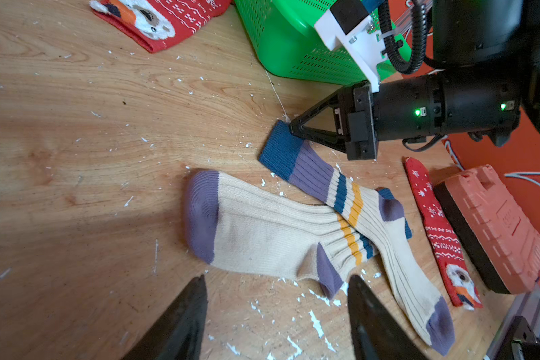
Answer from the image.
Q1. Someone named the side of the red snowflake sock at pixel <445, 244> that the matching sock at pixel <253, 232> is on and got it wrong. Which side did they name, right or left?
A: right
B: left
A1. A

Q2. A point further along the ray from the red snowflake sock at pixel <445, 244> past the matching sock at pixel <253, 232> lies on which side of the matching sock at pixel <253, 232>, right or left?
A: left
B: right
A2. A

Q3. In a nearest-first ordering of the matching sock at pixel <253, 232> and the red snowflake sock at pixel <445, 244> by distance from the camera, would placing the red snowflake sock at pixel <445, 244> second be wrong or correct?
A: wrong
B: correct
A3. B

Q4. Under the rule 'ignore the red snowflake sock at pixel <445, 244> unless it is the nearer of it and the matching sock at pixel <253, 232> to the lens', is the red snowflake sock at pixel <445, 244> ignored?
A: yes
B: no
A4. A

